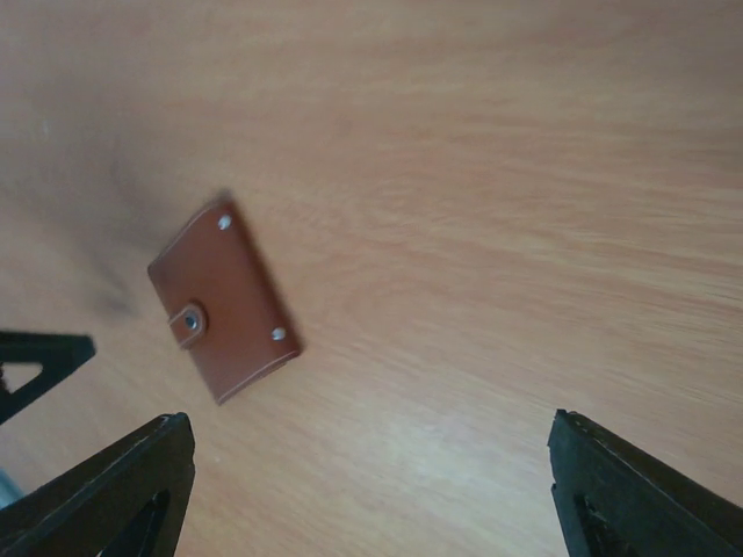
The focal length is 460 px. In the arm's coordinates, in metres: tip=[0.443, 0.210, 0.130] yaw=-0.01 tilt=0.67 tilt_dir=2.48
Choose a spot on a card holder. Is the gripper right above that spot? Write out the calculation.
Card holder: at (228, 316)
Going straight down, the gripper lands at: (516, 342)
Error right in the picture: about -0.161 m
Error up in the picture: about -0.001 m
Picture right, in the arm's axes = (cos(yaw), sin(yaw)) = (cos(-0.01), sin(-0.01)) = (1.000, -0.010)
Picture up, in the arm's axes = (-sin(yaw), cos(yaw)) = (0.010, 1.000)
Move = error right * picture right + error up * picture up = -0.161 * (1.000, -0.010) + (-0.001) * (0.010, 1.000) = (-0.161, 0.001) m
Goal = tip + move = (0.443, 0.210) + (-0.161, 0.001) = (0.282, 0.211) m
Length of the move = sqrt((-0.161)^2 + 0.001^2) = 0.161 m
Lined up (within 0.02 m)? 0.161 >= 0.02, so no
